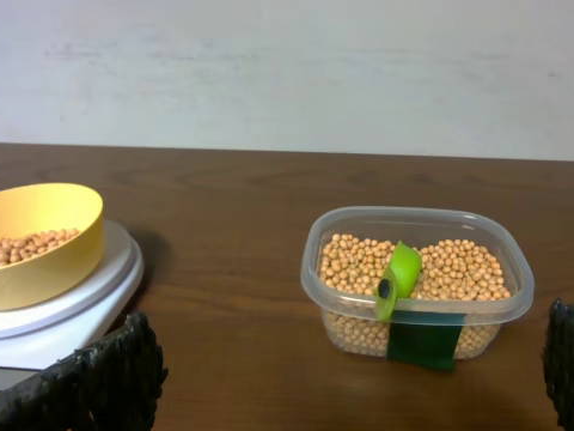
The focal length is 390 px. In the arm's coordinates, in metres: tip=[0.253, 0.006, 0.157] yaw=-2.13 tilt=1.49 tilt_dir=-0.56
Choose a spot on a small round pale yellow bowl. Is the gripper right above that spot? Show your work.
Small round pale yellow bowl: at (20, 211)
Spot straight below the gripper: below the image
Gap right in the image ≈ -0.271 m
Gap up in the image ≈ 0.215 m
Image right, in the arm's axes = (cos(yaw), sin(yaw)) = (cos(-2.13), sin(-2.13)) = (-0.531, -0.848)
Image up, in the arm's axes = (-sin(yaw), cos(yaw)) = (0.848, -0.531)
Move = gap right × image right + gap up × image up = -0.271 × (-0.531, -0.848) + 0.215 × (0.848, -0.531) = (0.326, 0.116) m
New position = tip + move = (0.253, 0.006) + (0.326, 0.116) = (0.579, 0.122) m
Distance to move = √(0.326² + 0.116²) = 0.346 m
Lined up (within 0.02 m)? 0.346 ≥ 0.02, so no
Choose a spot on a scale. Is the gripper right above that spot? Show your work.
Scale: at (18, 340)
Spot straight below the gripper: below the image
Gap right in the image ≈ -0.226 m
Gap up in the image ≈ 0.123 m
Image right, in the arm's axes = (cos(yaw), sin(yaw)) = (cos(-2.13), sin(-2.13)) = (-0.531, -0.848)
Image up, in the arm's axes = (-sin(yaw), cos(yaw)) = (0.848, -0.531)
Move = gap right × image right + gap up × image up = -0.226 × (-0.531, -0.848) + 0.123 × (0.848, -0.531) = (0.224, 0.126) m
New position = tip + move = (0.253, 0.006) + (0.224, 0.126) = (0.477, 0.132) m
Distance to move = √(0.224² + 0.126²) = 0.257 m
Lined up (within 0.02 m)? 0.257 ≥ 0.02, so no
